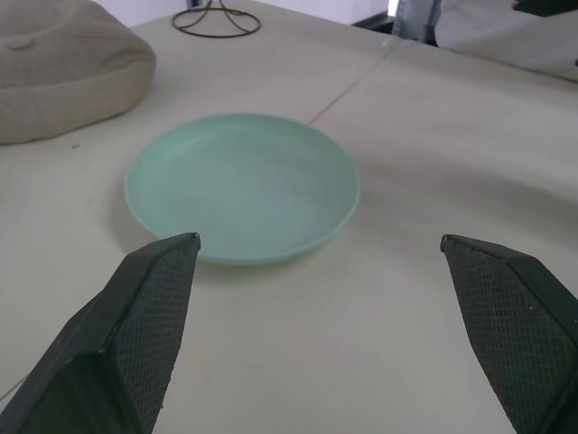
Looking at this photo, what's the depth of the spot at pixel (177,262)?

3.4 inches

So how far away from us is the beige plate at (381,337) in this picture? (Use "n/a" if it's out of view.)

n/a

